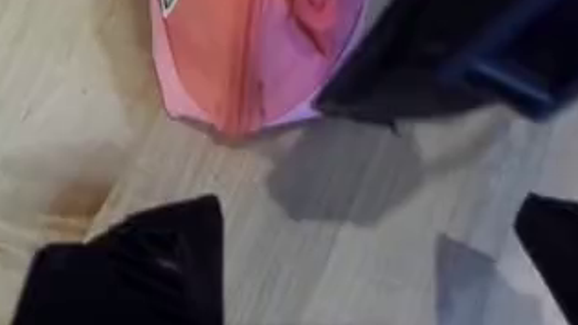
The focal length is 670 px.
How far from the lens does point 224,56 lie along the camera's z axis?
0.777 feet

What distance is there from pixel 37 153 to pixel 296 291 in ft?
0.393

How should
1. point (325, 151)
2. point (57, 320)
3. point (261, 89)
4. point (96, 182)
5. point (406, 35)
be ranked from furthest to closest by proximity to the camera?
point (325, 151) → point (96, 182) → point (261, 89) → point (406, 35) → point (57, 320)

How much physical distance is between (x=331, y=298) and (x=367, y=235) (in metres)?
0.031

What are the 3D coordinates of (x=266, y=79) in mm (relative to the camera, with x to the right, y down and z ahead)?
(-8, -30, 245)

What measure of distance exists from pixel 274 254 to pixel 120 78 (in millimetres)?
101

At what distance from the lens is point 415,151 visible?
0.970ft

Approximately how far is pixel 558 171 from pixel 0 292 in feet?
0.781

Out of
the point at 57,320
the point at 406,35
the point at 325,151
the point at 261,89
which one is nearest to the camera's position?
the point at 57,320

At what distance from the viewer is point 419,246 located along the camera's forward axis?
0.282 m

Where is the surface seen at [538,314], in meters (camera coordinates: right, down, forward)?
(0.100, 0.061, 0.281)

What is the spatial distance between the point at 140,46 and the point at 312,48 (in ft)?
0.278

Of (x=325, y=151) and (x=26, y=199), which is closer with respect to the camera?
(x=26, y=199)

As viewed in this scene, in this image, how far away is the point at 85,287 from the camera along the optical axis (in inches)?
5.17

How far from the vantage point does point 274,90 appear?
253 mm

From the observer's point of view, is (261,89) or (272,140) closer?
(261,89)

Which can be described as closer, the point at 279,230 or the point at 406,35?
the point at 406,35

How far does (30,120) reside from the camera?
0.890 feet

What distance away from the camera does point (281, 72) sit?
0.248 meters

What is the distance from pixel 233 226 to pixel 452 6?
0.154 m

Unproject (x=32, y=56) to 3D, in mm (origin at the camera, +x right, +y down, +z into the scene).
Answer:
(-111, -46, 281)

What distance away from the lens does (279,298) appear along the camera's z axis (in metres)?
0.265

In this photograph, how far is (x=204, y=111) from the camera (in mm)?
263
